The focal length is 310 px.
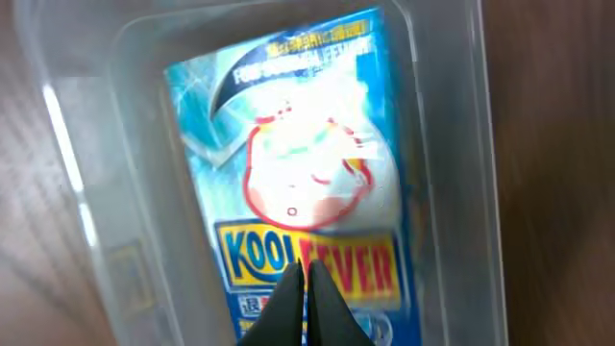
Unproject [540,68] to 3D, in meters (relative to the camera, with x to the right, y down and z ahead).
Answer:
(0.170, -0.074, 0.222)

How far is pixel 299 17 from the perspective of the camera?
7.29 inches

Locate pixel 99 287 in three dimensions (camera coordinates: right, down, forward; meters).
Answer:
(-0.124, 0.070, 0.187)

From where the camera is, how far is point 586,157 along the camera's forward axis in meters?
0.243

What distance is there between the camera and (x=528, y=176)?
9.24 inches

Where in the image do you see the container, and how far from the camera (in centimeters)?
[86, 192], 17.8 centimeters

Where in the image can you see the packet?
(307, 183)

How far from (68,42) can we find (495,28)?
26.2 cm

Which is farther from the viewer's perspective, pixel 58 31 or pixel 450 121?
pixel 450 121

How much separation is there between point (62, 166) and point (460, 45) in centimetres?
25.7

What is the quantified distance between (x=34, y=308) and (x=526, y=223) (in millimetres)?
339

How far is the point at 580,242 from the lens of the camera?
25.5 centimetres

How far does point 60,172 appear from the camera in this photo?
6.83 inches

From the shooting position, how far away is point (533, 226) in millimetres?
243

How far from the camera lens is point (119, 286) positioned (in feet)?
0.619

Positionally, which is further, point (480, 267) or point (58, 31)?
point (480, 267)

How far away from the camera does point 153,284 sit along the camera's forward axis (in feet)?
0.632

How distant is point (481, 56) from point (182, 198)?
0.219m

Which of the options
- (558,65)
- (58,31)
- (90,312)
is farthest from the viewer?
(558,65)
